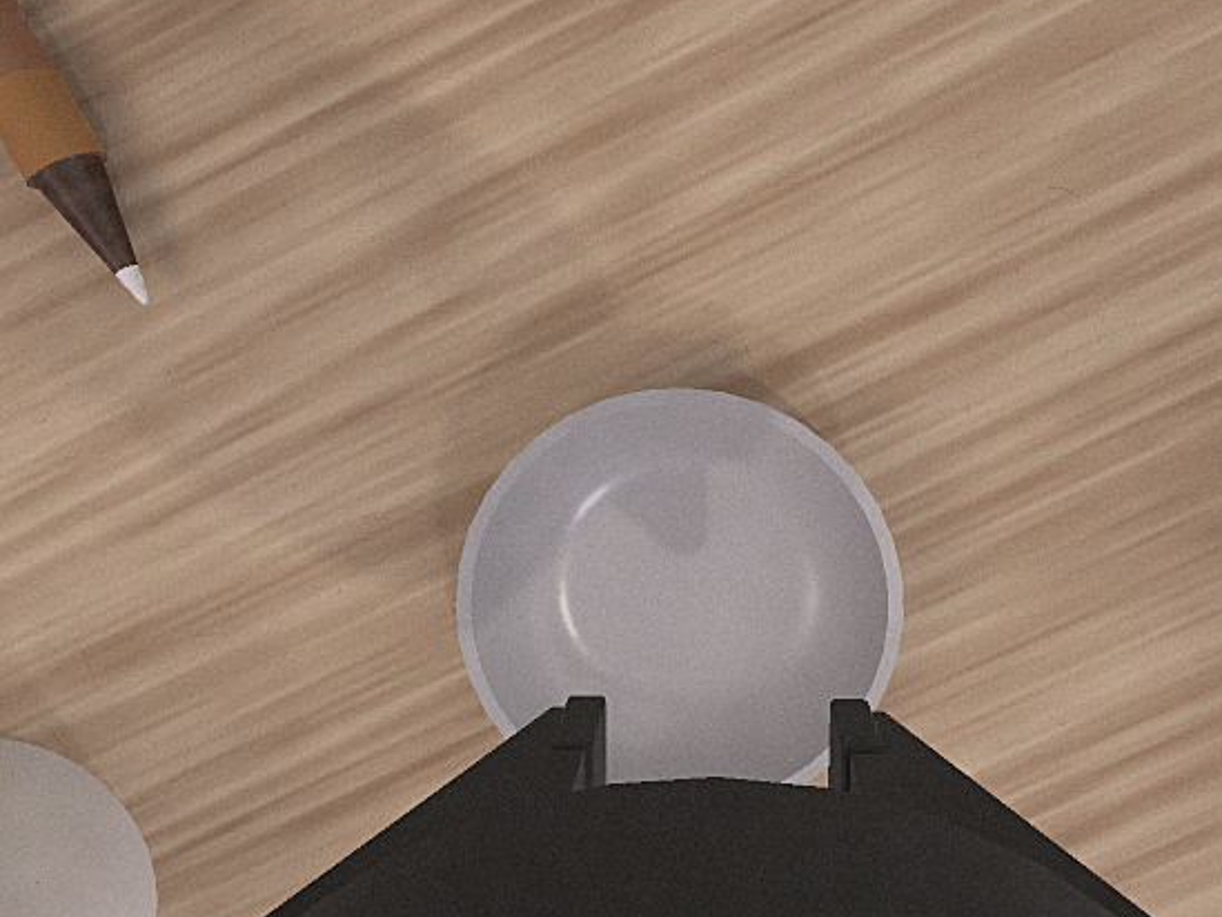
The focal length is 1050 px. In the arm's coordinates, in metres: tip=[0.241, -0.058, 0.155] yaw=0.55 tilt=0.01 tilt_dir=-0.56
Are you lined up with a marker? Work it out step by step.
Marker: at (58, 145)
Spot straight below the gripper: (717, 596)
Error right in the image: about -0.130 m
Error up in the image: about 0.094 m
Image right, in the arm's axes = (cos(yaw), sin(yaw)) = (cos(0.55), sin(0.55)) = (0.853, 0.523)
Image up, in the arm's axes = (-sin(yaw), cos(yaw)) = (-0.523, 0.853)
Move = error right * image right + error up * image up = -0.130 * (0.853, 0.523) + 0.094 * (-0.523, 0.853) = (-0.160, 0.012) m
Goal = tip + move = (0.241, -0.058) + (-0.160, 0.012) = (0.081, -0.046) m
Length of the move = sqrt((-0.160)^2 + 0.012^2) = 0.160 m
Lined up (within 0.02 m)? 0.160 >= 0.02, so no
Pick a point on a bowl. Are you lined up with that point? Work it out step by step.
Bowl: at (682, 586)
Spot straight below the gripper: (717, 596)
Error right in the image: about -0.007 m
Error up in the image: about 0.002 m
Image right, in the arm's axes = (cos(yaw), sin(yaw)) = (cos(0.55), sin(0.55)) = (0.853, 0.523)
Image up, in the arm's axes = (-sin(yaw), cos(yaw)) = (-0.523, 0.853)
Move = error right * image right + error up * image up = -0.007 * (0.853, 0.523) + 0.002 * (-0.523, 0.853) = (-0.007, -0.002) m
Goal = tip + move = (0.241, -0.058) + (-0.007, -0.002) = (0.234, -0.060) m
Length of the move = sqrt((-0.007)^2 + (-0.002)^2) = 0.007 m
Lined up (within 0.02 m)? 0.007 < 0.02, so yes
